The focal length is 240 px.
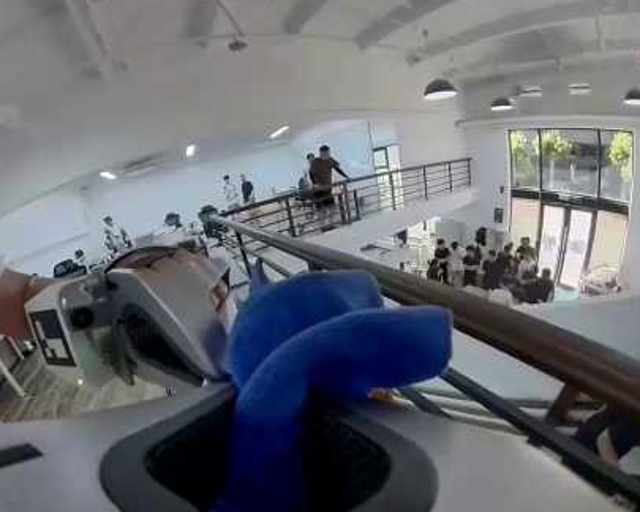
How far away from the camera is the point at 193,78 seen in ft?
9.10

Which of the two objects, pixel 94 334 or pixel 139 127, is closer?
pixel 94 334

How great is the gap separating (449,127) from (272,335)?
24.950ft

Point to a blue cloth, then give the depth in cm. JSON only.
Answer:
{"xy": [318, 343], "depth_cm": 8.8}

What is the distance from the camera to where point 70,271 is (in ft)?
6.43

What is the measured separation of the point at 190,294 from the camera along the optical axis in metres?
0.13

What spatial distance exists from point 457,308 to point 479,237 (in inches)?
311.46

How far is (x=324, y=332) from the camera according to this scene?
9.0cm

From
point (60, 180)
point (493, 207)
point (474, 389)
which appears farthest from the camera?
point (493, 207)

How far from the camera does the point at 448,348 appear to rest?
98mm

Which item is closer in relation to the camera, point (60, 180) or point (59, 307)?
point (59, 307)

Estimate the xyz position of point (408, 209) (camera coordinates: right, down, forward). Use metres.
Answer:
(2.059, -1.078, 5.489)

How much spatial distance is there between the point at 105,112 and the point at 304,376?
415.2 centimetres

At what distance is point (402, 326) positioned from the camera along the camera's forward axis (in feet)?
0.32

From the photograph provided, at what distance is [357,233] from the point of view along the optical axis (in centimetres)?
488.9

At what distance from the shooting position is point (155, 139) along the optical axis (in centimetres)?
280.5

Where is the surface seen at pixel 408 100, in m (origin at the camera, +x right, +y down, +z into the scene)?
(2.085, -3.483, 4.883)

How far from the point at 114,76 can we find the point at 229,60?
1.72 meters
